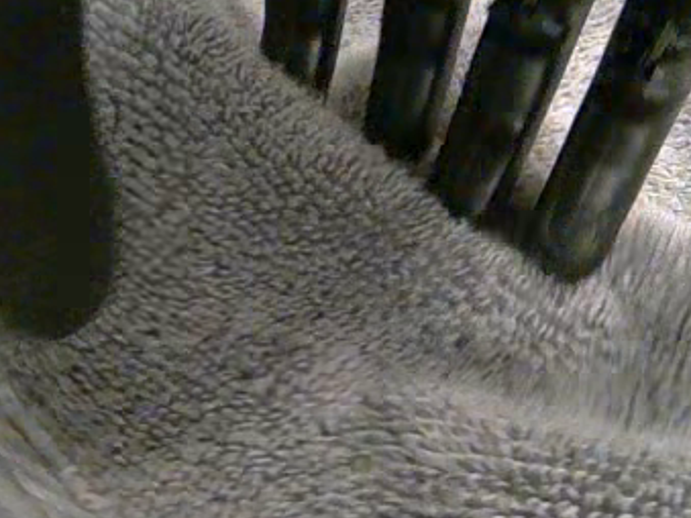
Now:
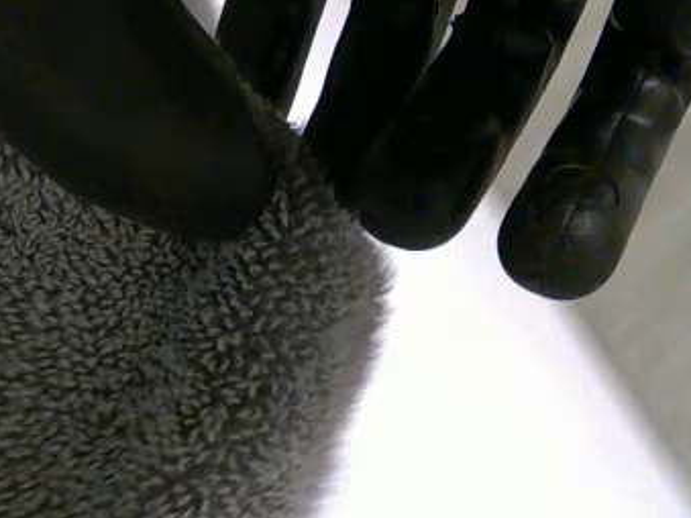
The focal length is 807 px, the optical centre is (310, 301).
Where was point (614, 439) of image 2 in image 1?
out of view
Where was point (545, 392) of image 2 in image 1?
out of view
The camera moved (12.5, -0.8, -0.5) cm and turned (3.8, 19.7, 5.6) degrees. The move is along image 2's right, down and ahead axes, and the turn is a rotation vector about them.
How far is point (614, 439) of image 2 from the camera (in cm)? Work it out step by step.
Match in image 1: out of view, so can't triangulate
Estimated depth ≈ 62.4 cm
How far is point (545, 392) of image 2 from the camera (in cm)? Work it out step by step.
Match in image 1: out of view, so can't triangulate
Estimated depth ≈ 59.6 cm
